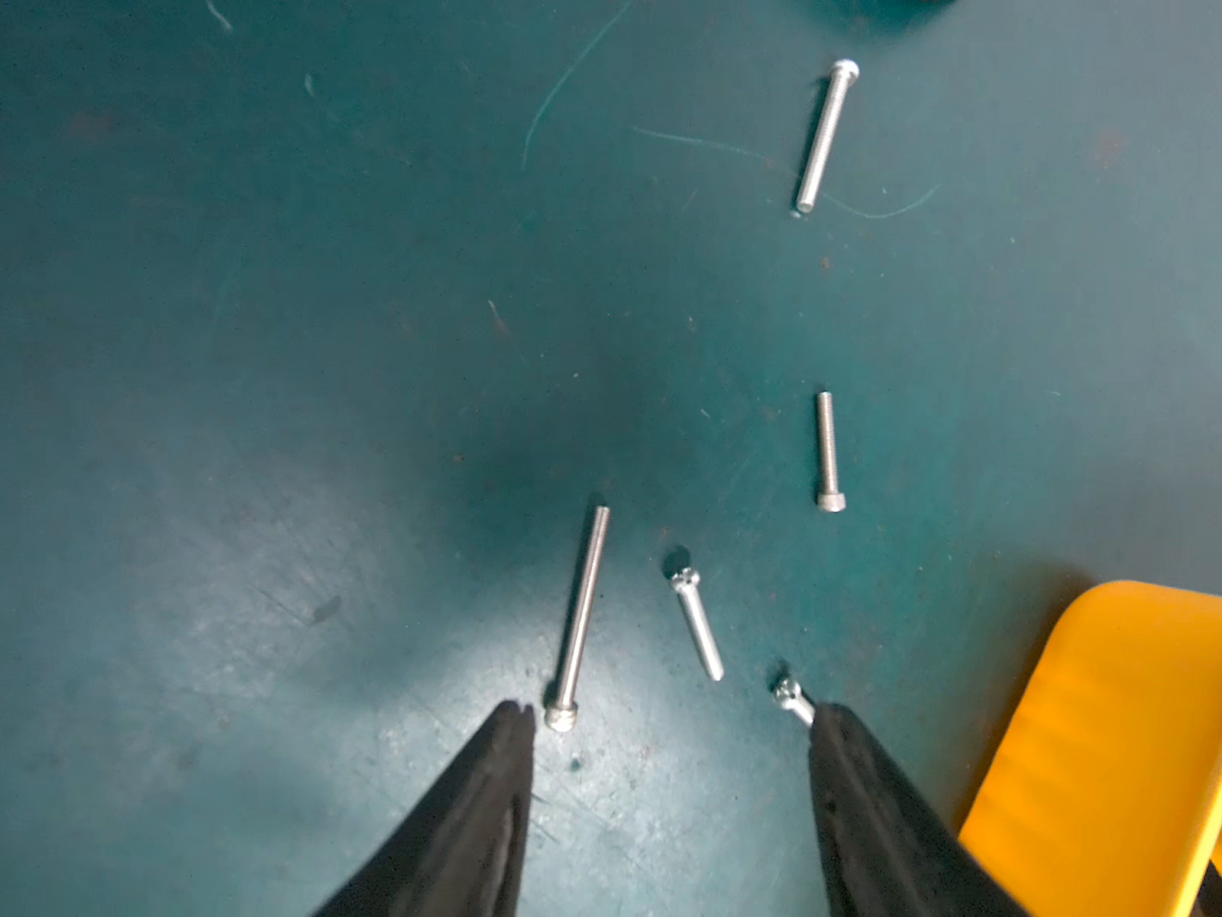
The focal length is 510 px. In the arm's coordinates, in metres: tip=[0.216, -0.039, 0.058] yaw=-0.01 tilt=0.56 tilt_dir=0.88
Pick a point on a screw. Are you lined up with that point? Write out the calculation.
Screw: pixel (846, 71)
Where the gripper would land: (610, 637)
Gap right in the image ≈ 0.072 m
Gap up in the image ≈ 0.154 m
Image right, in the arm's axes = (cos(yaw), sin(yaw)) = (cos(-0.01), sin(-0.01)) = (1.000, -0.010)
Image up, in the arm's axes = (-sin(yaw), cos(yaw)) = (0.010, 1.000)
Move = gap right × image right + gap up × image up = 0.072 × (1.000, -0.010) + 0.154 × (0.010, 1.000) = (0.074, 0.153) m
Target = tip + move = (0.216, -0.039) + (0.074, 0.153) = (0.290, 0.114) m
Length of the move = √(0.074² + 0.153²) = 0.170 m
Lined up (within 0.02 m)? 0.170 ≥ 0.02, so no
